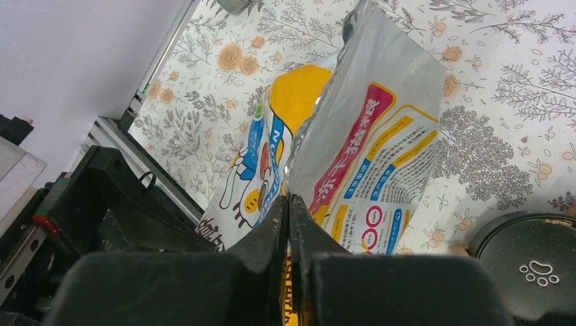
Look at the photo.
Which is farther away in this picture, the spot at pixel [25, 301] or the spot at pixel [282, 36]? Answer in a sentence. I think the spot at pixel [282, 36].
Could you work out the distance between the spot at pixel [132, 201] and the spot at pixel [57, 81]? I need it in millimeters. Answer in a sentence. That's roughly 446mm.
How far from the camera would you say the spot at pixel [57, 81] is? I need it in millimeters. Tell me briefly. Somewhere near 502mm.
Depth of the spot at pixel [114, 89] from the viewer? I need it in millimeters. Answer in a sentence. The camera is 590mm from the spot at pixel [114, 89].
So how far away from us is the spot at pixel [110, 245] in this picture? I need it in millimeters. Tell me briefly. About 236mm.
